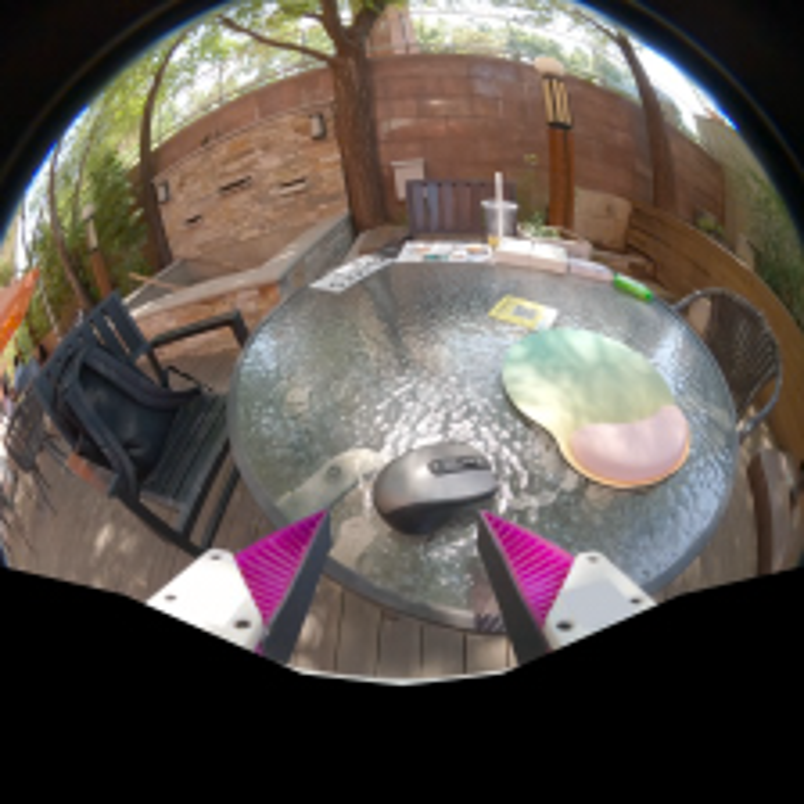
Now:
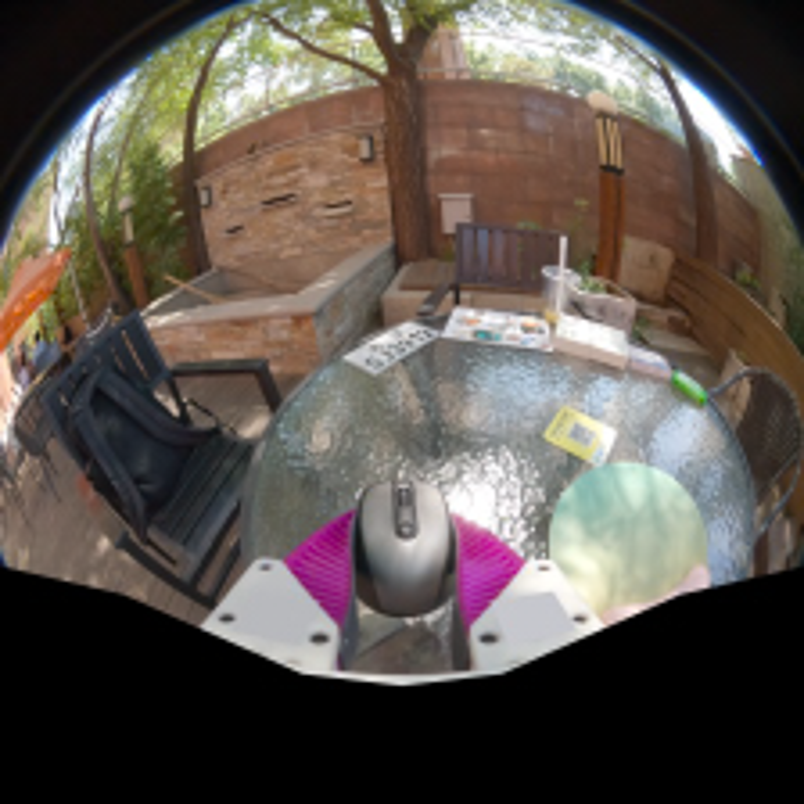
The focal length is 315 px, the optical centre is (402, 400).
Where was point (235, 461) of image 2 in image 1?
[216, 413]
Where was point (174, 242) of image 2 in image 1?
[136, 240]
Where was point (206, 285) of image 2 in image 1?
[170, 277]
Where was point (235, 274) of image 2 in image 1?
[197, 263]
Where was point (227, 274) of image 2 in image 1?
[190, 264]
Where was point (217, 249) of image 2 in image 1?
[178, 241]
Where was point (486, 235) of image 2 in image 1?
[435, 189]
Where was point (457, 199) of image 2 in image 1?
[410, 165]
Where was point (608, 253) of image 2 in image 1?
[560, 202]
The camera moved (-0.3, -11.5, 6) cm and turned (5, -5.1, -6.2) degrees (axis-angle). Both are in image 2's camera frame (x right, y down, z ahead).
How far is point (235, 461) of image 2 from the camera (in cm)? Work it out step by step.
In image 1: (216, 413)
Lens distortion: too large to triangulate
Estimated depth ≈ 78.5 cm
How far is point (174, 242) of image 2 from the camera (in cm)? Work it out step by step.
In image 1: (136, 240)
Lens distortion: too large to triangulate
Estimated depth ≈ 286.5 cm
